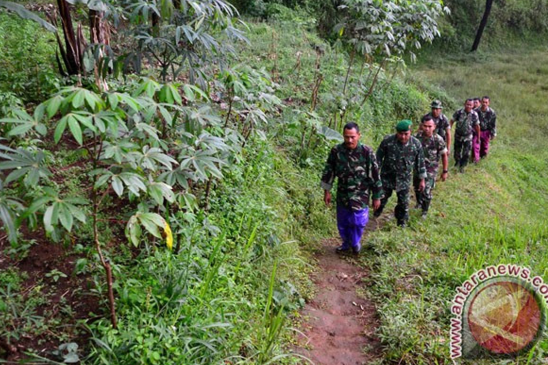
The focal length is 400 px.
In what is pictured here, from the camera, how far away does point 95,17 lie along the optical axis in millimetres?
3842

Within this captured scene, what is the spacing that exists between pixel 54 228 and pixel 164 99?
0.97m

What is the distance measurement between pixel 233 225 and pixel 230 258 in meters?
0.46

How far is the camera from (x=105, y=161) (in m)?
2.35

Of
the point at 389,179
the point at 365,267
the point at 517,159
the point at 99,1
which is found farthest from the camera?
the point at 517,159

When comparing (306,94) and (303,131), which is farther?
(306,94)

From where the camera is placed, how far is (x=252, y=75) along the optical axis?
14.5ft

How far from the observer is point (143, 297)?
2.87 meters

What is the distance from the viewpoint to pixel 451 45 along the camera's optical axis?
20.6m

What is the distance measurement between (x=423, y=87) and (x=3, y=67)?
1220cm

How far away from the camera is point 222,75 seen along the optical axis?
11.4 feet

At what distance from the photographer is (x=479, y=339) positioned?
10.9ft

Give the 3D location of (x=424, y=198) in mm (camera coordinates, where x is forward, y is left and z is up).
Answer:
(6289, -2382, -258)

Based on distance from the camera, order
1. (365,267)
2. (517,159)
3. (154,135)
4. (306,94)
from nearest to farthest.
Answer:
(154,135) < (365,267) < (306,94) < (517,159)

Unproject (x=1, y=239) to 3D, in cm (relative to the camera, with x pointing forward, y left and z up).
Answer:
(315, 215, -45)

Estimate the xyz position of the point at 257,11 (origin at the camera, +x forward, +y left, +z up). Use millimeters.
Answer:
(13778, 572, 5940)

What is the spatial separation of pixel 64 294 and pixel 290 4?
562 inches

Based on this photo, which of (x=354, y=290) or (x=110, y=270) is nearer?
(x=110, y=270)

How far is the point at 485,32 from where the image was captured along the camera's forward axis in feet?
70.9

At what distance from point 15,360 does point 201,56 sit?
2.57m

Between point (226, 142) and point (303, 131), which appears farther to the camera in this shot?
point (303, 131)

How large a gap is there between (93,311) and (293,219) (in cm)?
295

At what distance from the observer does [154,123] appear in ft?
10.7
